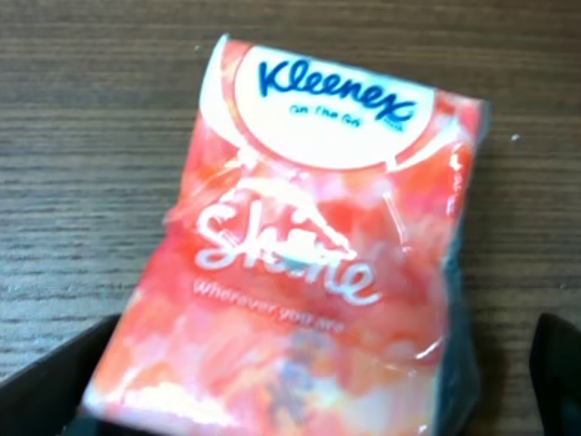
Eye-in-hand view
- Give me the side offset to the red packet at x=294, y=334, measured from the fingertips. Report lengths in cm.
- 0.5cm left.
- up or down, end-effector frame, gripper line to the red packet at x=294, y=334, how far
Report lengths in cm.
- 1.7cm up.
